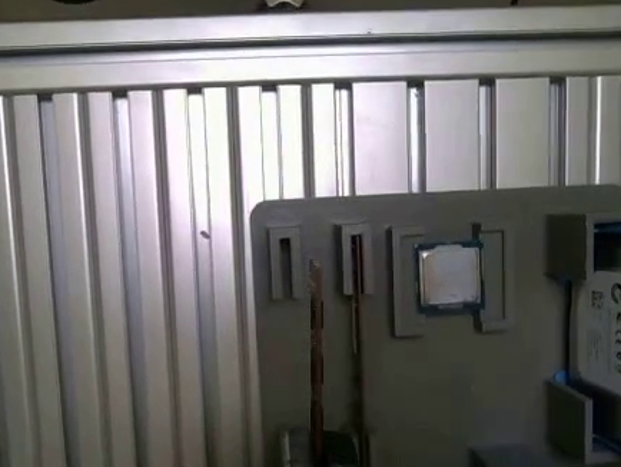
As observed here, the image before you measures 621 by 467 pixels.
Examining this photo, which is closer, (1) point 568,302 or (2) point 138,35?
(2) point 138,35

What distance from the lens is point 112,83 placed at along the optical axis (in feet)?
0.981

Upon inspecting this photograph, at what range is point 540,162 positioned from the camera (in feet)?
1.056

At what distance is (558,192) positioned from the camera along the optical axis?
1.041ft

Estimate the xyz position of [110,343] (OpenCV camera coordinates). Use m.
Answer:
(-0.110, 0.060, 0.301)

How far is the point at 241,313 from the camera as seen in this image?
308 mm

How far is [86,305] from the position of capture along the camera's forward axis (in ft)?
0.982

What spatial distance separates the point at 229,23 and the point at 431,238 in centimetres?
15.5

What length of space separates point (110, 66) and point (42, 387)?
17.8cm

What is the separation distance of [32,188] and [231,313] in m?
0.126

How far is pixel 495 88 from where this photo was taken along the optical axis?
0.319 metres

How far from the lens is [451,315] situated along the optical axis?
31.2cm

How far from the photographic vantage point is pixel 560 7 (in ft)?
1.049

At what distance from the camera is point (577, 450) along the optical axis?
0.958 ft

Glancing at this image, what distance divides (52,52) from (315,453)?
0.257 m

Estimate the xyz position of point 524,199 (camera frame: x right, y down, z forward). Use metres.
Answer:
(0.115, -0.018, 0.315)

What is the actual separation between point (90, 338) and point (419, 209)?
7.57 inches

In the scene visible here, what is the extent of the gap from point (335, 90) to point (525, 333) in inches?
6.64

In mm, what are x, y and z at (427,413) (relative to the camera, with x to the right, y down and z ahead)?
(65, 100, 313)
